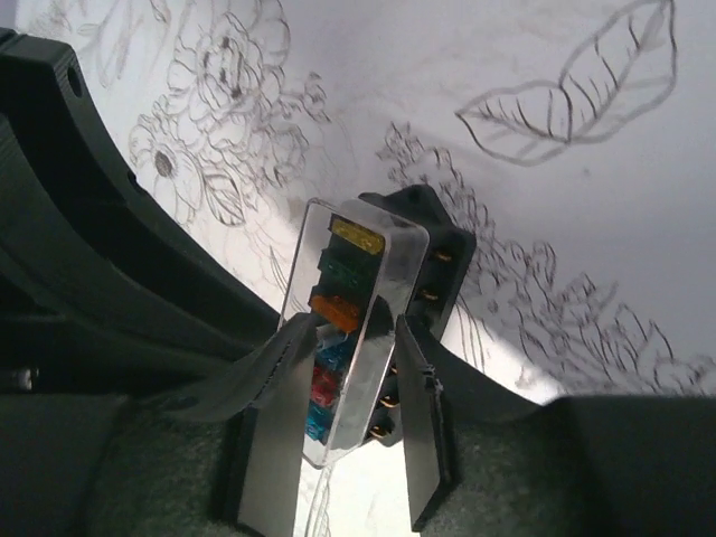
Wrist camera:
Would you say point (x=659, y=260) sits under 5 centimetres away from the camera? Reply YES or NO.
NO
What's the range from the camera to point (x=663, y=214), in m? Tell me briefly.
From the viewpoint of this photo, point (x=663, y=214) is 0.123 metres away.
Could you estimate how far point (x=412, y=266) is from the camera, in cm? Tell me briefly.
From where the picture was taken, point (x=412, y=266) is about 14.2 centimetres away.
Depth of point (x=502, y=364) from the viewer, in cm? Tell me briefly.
From the lens, point (x=502, y=364) is about 15.6 centimetres away.
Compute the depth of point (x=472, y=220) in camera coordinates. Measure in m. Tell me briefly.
Point (x=472, y=220) sits 0.158 metres from the camera.
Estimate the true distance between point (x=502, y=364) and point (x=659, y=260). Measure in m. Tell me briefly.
The distance of point (x=502, y=364) from point (x=659, y=260) is about 0.059 metres.
